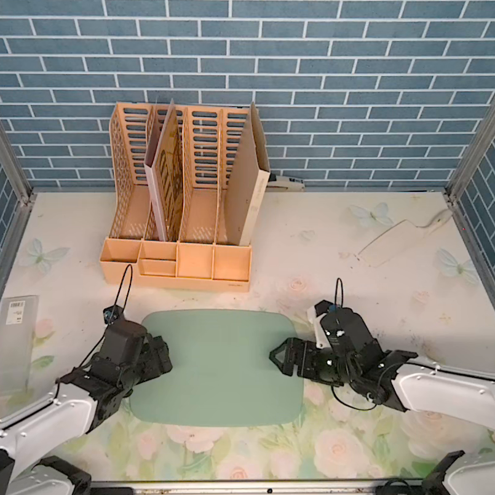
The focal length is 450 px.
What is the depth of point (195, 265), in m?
1.05
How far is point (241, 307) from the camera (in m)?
1.01
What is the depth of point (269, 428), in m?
0.85
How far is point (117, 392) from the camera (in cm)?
67.3
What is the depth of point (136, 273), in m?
1.00
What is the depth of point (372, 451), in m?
0.82
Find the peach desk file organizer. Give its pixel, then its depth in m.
(183, 200), 1.061 m
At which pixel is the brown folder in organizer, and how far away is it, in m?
(165, 196), 0.956 m
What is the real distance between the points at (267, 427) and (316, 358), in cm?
17.2
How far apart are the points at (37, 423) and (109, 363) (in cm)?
17.5
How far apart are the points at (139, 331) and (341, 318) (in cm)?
32.4
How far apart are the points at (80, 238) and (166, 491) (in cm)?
62.4
